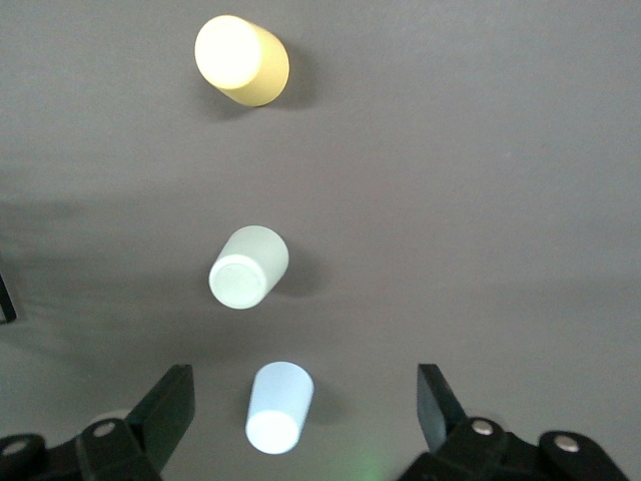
Prompt: Camera distance of the point at 583,129, in metres? Use a full sentence.
Response: The distance between the camera and the point at 583,129 comes out to 0.402 m.

Prompt: The point at 105,165: less than 0.7 m from camera? Yes or no?
Response: yes

Prompt: Let me know the depth of the point at 54,178. (in metres) Use a full sentence.
Response: From where the picture was taken, the point at 54,178 is about 0.435 m away.

Prompt: Given 0.6 m, is the point at 318,64 nearer the camera than that? Yes or no?
Response: yes

Prompt: Using depth, how far is the point at 54,178 from the point at 318,64, in metres? Use a full sentence.
Response: The straight-line distance between the point at 54,178 and the point at 318,64 is 0.322 m.

